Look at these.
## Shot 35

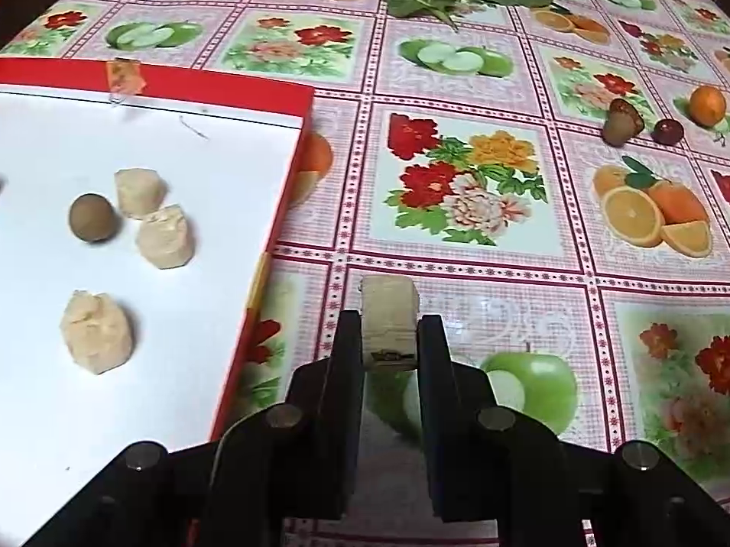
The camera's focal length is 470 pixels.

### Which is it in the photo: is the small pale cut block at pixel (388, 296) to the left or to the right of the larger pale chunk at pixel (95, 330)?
right

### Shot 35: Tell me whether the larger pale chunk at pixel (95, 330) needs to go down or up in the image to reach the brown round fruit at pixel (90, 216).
up

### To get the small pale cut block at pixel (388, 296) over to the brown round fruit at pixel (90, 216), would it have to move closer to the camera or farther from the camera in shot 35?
farther

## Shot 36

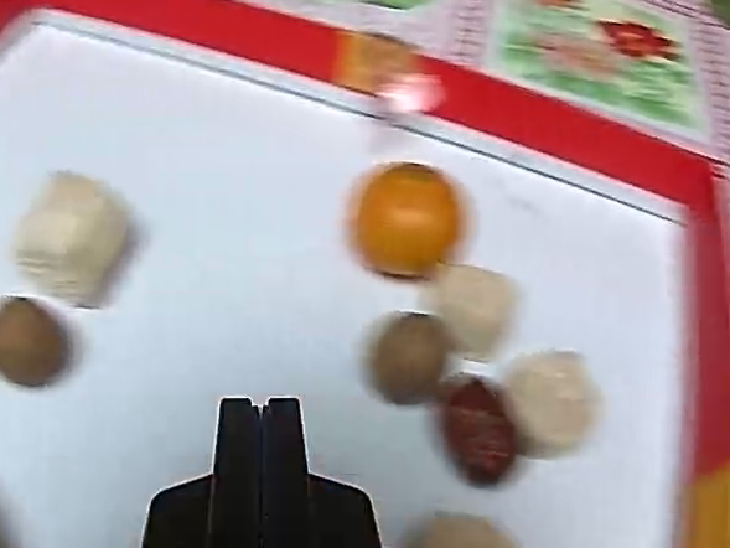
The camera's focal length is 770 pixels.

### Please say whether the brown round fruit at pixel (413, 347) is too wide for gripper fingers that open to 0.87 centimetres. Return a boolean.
True

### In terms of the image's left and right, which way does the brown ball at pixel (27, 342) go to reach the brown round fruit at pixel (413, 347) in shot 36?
right

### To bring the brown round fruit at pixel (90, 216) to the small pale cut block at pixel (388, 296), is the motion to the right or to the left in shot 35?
right

